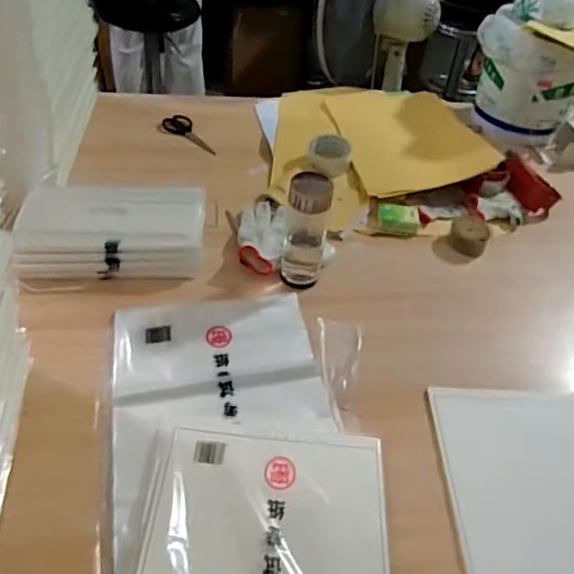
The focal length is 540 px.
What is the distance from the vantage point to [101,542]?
0.611 meters

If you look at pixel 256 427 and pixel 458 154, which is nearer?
pixel 256 427

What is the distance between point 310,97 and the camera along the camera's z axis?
4.328 feet

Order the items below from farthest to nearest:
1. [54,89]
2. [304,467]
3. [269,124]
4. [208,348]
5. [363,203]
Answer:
[269,124] > [363,203] > [54,89] > [208,348] > [304,467]

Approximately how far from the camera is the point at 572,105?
123.3cm

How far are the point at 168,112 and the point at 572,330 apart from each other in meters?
0.958

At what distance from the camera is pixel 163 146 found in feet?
3.812

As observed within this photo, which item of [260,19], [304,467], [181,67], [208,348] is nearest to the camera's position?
[304,467]

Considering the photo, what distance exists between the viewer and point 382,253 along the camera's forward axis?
970 millimetres

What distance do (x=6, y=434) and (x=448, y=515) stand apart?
524 mm

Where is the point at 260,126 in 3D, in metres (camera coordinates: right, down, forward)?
(-0.060, -0.369, 1.231)

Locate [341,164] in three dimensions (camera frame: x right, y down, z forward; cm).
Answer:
(11.2, -25.2, 110.6)

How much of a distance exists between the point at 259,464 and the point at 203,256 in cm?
39.0

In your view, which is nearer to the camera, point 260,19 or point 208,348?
point 208,348

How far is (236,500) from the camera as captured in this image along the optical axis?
63.9 centimetres

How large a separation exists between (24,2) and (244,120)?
569 mm

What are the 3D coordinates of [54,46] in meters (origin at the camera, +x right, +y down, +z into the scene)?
(-0.380, -0.392, 0.871)

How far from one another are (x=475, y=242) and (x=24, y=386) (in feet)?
2.477

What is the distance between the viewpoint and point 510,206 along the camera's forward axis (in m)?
1.056

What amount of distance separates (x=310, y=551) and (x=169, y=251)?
1.613 ft

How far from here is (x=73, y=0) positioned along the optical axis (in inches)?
38.68

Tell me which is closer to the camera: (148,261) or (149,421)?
(149,421)

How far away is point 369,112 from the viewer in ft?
4.082
